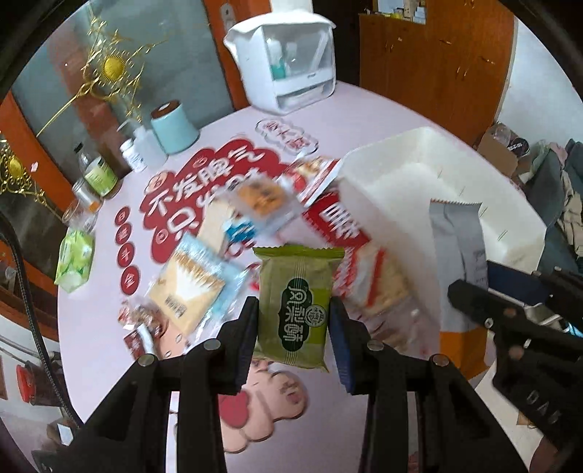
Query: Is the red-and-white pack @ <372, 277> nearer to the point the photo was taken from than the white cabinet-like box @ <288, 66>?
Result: yes
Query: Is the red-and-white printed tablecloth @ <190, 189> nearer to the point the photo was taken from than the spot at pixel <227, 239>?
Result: no
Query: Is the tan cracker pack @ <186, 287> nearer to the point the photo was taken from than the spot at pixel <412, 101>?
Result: yes
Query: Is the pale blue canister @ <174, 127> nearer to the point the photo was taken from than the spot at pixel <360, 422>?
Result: no
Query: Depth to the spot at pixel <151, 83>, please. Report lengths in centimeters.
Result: 42.6
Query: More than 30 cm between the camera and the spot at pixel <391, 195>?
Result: yes
